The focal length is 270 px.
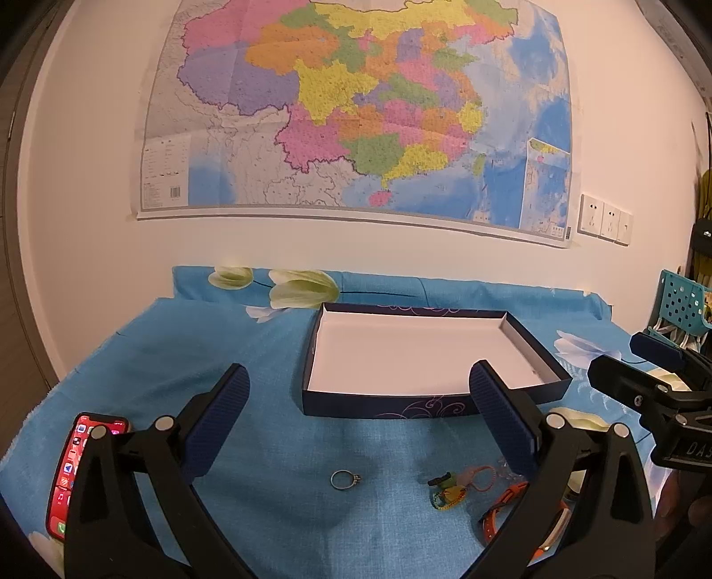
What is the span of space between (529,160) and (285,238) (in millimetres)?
482

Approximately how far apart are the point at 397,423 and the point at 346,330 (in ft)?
0.555

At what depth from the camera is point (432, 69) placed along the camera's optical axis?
1.151ft

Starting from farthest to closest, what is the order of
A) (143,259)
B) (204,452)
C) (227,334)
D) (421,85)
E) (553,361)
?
(143,259) > (421,85) > (227,334) > (553,361) > (204,452)

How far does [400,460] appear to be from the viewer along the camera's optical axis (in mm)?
185

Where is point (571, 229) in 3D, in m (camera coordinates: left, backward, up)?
(-0.465, -0.454, 0.126)

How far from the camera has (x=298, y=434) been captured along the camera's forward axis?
0.204m

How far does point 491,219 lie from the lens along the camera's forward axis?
450 mm

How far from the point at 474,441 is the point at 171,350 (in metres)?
0.348

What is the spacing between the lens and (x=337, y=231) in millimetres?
454

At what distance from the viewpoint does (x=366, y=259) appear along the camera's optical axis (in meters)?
0.472

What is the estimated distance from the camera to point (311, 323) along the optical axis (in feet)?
1.246

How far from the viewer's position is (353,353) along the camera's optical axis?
324mm

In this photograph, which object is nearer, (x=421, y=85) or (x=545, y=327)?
(x=421, y=85)

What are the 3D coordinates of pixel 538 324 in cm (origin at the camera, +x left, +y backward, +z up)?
(-32.2, -40.8, -6.7)

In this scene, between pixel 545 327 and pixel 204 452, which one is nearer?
pixel 204 452

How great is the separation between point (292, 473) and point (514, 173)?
55.1cm
